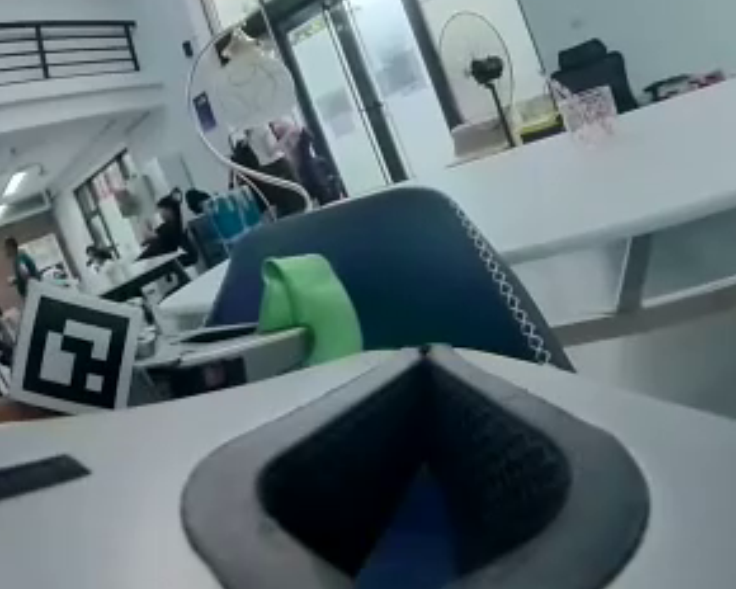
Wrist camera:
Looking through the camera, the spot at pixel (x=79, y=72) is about 142.5 in away.
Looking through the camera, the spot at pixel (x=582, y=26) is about 84.7 in away.
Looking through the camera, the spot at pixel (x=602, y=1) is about 77.3 in away.
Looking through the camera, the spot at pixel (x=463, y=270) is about 12.3 in away.
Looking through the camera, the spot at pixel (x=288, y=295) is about 12.0 in away.
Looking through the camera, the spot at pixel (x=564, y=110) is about 21.2 in away.
